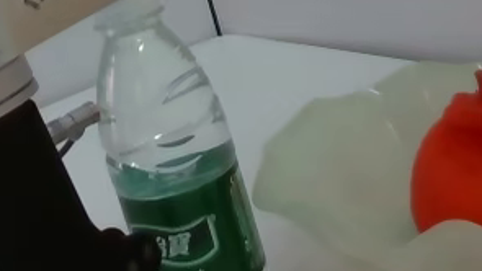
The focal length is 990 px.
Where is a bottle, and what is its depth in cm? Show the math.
Position in the image: (180, 195)
Opposite edges: (115, 195), (236, 155)
Size in the image = √((236 − 115)² + (195 − 155)²) = 127 px
Real size ≈ 5.8 cm
Distance = focal length × real size / size in the image = 990 × 5.8 / 127 = 45.2 cm
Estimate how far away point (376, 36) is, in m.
0.813
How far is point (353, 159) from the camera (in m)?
0.547
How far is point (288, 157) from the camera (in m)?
0.525
